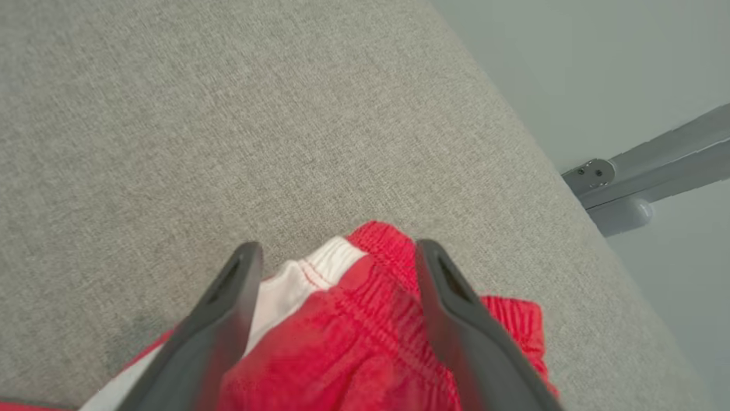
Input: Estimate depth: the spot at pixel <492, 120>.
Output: approximately 25.5 cm
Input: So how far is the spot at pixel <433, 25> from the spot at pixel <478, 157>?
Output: approximately 10.0 cm
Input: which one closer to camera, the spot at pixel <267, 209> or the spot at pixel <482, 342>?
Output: the spot at pixel <482, 342>
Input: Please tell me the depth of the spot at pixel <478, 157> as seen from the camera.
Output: approximately 23.3 cm
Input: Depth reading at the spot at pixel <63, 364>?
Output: approximately 11.5 cm
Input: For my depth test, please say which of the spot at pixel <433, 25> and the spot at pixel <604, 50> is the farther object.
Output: the spot at pixel <604, 50>
